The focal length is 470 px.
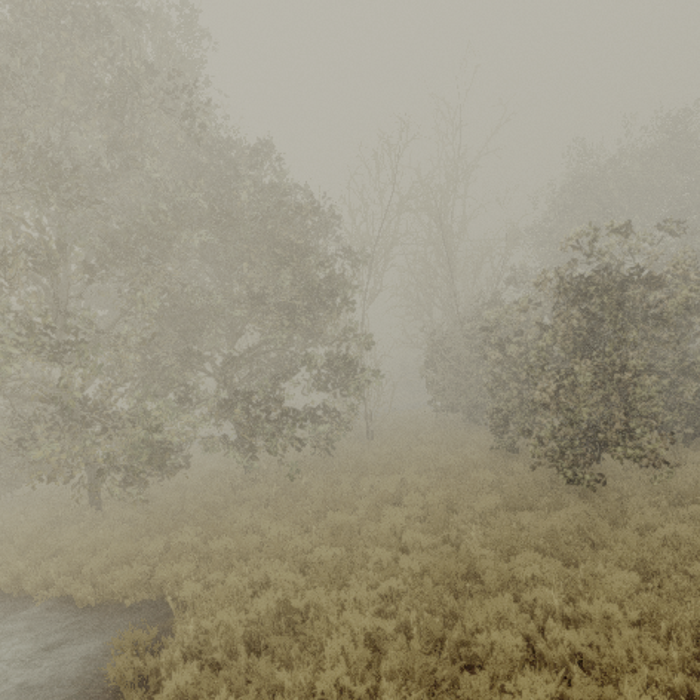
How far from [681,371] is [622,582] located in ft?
28.7

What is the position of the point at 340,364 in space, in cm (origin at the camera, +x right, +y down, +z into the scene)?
(-35, 48, 1409)

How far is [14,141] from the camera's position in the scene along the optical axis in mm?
9912

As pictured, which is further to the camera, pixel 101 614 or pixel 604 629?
pixel 101 614

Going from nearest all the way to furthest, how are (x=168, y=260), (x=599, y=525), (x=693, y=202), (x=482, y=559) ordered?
(x=482, y=559)
(x=599, y=525)
(x=168, y=260)
(x=693, y=202)

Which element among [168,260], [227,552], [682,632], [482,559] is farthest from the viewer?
[168,260]

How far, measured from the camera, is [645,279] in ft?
33.1

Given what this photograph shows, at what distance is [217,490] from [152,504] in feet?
7.14

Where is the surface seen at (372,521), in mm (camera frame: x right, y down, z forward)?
(493, 3998, 10757)

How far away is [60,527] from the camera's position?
12406 mm

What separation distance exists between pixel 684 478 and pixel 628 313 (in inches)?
154

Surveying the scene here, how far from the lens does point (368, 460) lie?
1791cm

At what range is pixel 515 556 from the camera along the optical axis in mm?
7837

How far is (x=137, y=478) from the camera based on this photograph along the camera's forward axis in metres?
11.5

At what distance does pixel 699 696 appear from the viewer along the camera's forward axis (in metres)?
4.63

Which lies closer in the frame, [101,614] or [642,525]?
[101,614]

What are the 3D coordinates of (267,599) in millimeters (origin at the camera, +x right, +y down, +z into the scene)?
(-1317, 3965, 7106)

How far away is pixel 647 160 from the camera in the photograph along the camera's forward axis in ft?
82.7

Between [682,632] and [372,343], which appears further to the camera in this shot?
[372,343]

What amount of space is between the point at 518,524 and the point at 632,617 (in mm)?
3844

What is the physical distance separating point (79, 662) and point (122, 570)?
263 cm

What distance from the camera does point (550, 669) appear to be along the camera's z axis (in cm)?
526

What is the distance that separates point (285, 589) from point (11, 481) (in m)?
14.6
